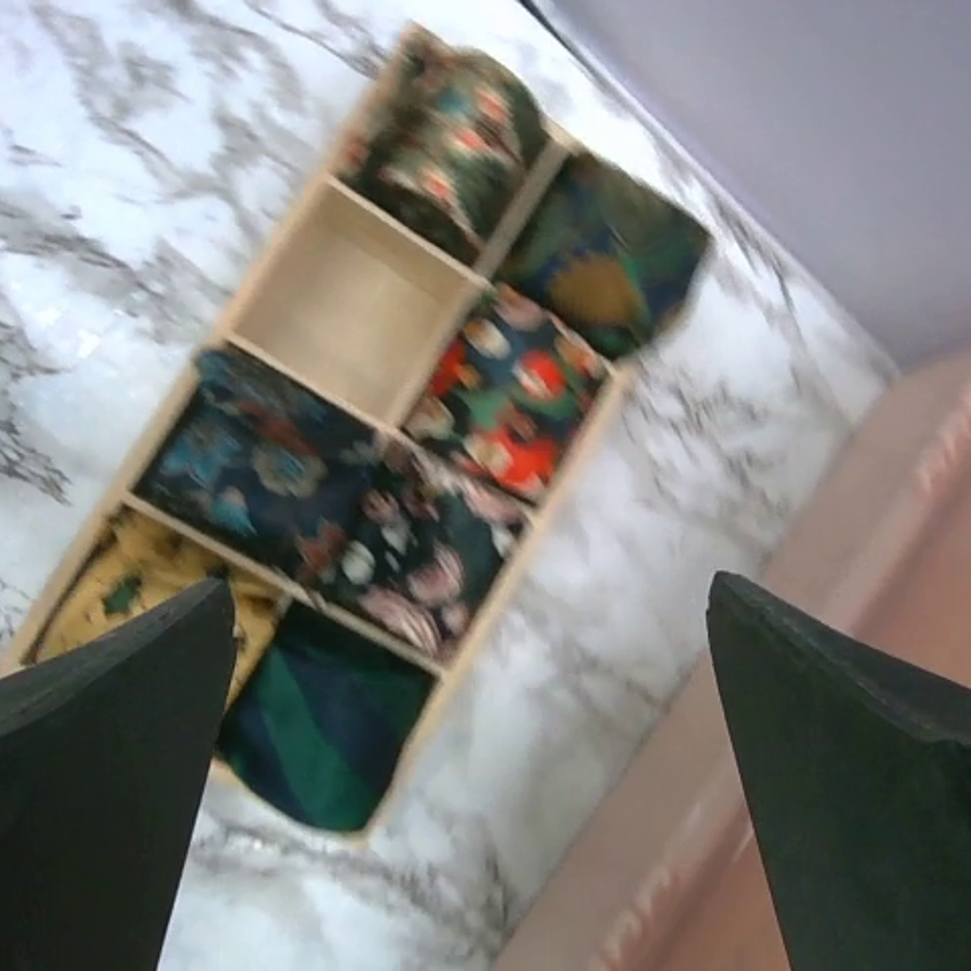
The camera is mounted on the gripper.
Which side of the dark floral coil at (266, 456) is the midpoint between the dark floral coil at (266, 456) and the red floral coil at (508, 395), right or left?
Right.
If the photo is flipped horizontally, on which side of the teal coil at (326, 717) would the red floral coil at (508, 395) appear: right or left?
Left.
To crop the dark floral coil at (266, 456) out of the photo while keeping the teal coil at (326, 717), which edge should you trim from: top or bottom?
Top.
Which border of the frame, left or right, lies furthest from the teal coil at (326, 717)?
Right.
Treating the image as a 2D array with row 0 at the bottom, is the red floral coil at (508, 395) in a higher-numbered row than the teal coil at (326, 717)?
Yes.
